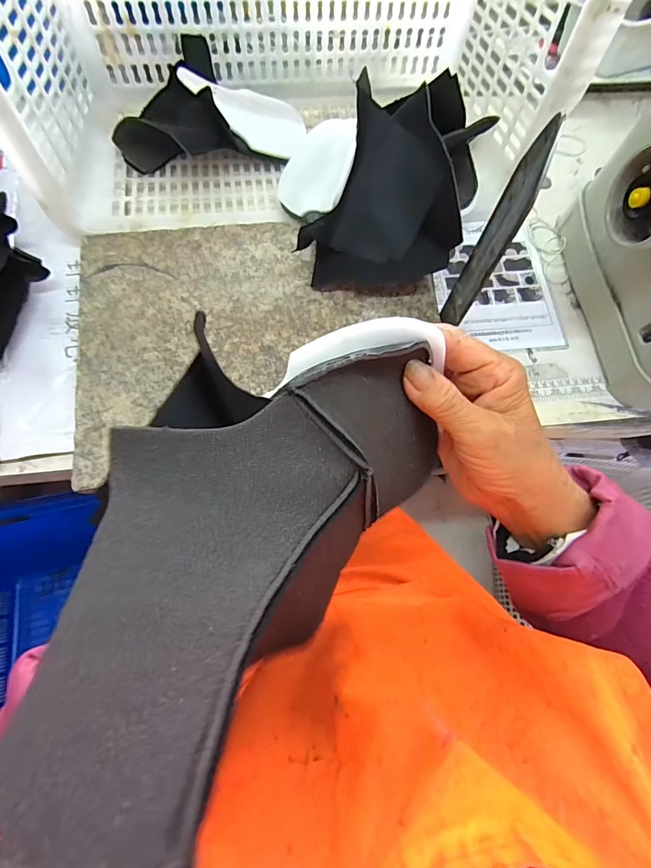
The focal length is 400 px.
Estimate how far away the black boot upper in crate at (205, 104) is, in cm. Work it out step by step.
Edges: (168, 67), (288, 160)
True size across the view ≈ 19.2 cm
Size in pixels = √((288 - 168)² + (160 - 67)²) = 152 px
Distance = focal length · true size / size in pixels = 400 · 19.2 / 152 = 50.5 cm
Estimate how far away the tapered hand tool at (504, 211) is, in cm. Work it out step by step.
Edges: (561, 115), (452, 325)
True size across the view ≈ 21.4 cm
Size in pixels = √((561 - 452)² + (325 - 115)²) = 237 px
Distance = focal length · true size / size in pixels = 400 · 21.4 / 237 = 36.1 cm
